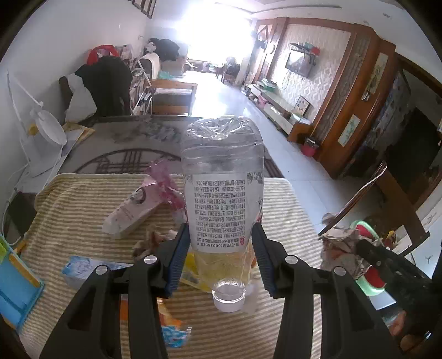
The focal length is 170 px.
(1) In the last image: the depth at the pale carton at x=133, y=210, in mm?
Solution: 267 mm
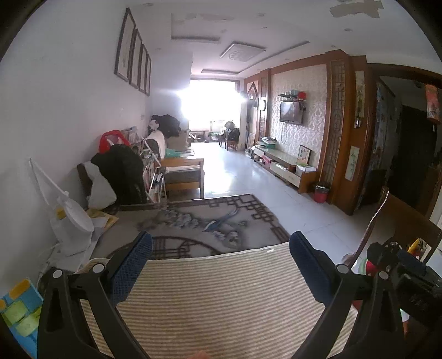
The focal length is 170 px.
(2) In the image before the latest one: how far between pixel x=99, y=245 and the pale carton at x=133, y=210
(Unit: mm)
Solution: 103 mm
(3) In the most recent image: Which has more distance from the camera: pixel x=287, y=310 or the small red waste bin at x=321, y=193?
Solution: the small red waste bin at x=321, y=193
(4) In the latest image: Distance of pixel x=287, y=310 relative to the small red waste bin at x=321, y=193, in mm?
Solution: 2320 mm
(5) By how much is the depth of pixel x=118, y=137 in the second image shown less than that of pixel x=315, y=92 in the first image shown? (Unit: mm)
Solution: 1134 mm
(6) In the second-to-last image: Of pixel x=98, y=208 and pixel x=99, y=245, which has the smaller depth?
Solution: pixel x=99, y=245
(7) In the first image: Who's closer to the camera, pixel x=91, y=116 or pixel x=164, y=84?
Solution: pixel x=91, y=116
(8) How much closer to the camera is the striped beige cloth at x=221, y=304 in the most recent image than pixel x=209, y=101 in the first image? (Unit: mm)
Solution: 2547 mm
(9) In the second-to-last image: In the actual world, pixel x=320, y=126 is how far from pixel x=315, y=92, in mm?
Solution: 643 mm
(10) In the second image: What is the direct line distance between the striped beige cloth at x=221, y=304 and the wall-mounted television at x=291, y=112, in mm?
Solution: 3362 mm
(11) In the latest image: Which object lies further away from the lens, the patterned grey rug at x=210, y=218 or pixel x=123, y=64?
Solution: pixel x=123, y=64
